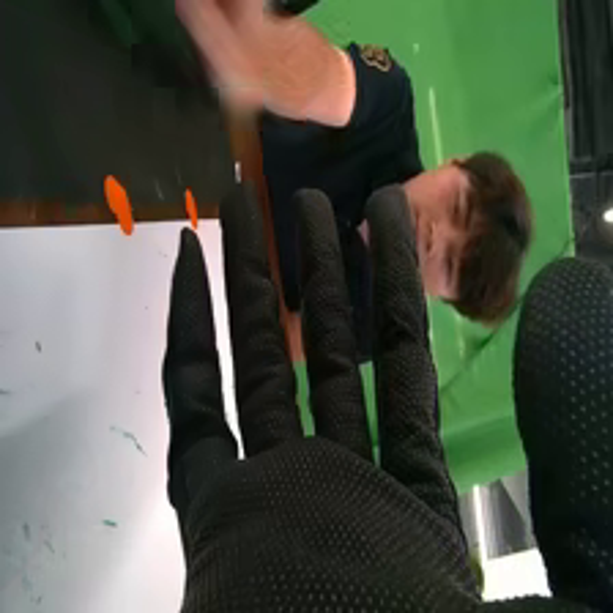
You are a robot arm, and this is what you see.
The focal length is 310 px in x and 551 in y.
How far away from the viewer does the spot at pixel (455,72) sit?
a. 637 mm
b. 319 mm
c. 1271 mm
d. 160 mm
c.

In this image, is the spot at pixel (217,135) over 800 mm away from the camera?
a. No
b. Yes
a.

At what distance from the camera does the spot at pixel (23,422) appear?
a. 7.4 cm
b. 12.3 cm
b.

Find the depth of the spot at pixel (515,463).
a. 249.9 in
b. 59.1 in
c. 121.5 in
b.

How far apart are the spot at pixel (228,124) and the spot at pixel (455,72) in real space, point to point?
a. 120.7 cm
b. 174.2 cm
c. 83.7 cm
a.

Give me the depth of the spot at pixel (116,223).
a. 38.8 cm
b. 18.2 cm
b.

